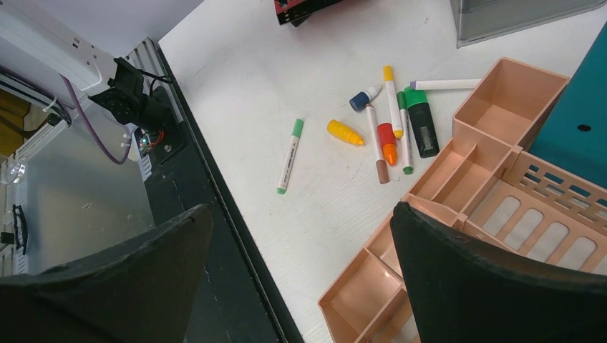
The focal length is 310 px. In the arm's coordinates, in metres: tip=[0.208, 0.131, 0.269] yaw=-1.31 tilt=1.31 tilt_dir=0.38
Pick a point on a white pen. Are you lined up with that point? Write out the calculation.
White pen: pixel (389, 75)
Where the gripper would land if lowered vertically: (379, 261)
Error right in the image ≈ 0.032 m
Error up in the image ≈ 0.263 m
Image right, in the arm's axes = (cos(yaw), sin(yaw)) = (cos(-1.31), sin(-1.31)) = (0.258, -0.966)
Image up, in the arm's axes = (-sin(yaw), cos(yaw)) = (0.966, 0.258)
Move = error right × image right + error up × image up = 0.032 × (0.258, -0.966) + 0.263 × (0.966, 0.258) = (0.262, 0.037) m
New position = tip + move = (0.208, 0.131) + (0.262, 0.037) = (0.470, 0.168) m
Distance to move = √(0.262² + 0.037²) = 0.265 m
Lined up (within 0.02 m)? 0.265 ≥ 0.02, so no
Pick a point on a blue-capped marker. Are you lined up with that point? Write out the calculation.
Blue-capped marker: pixel (363, 98)
Where the gripper would land if lowered vertically: (379, 261)
Error right in the image ≈ -0.007 m
Error up in the image ≈ 0.232 m
Image right, in the arm's axes = (cos(yaw), sin(yaw)) = (cos(-1.31), sin(-1.31)) = (0.258, -0.966)
Image up, in the arm's axes = (-sin(yaw), cos(yaw)) = (0.966, 0.258)
Move = error right × image right + error up × image up = -0.007 × (0.258, -0.966) + 0.232 × (0.966, 0.258) = (0.222, 0.067) m
New position = tip + move = (0.208, 0.131) + (0.222, 0.067) = (0.430, 0.198) m
Distance to move = √(0.222² + 0.067²) = 0.232 m
Lined up (within 0.02 m)? 0.232 ≥ 0.02, so no
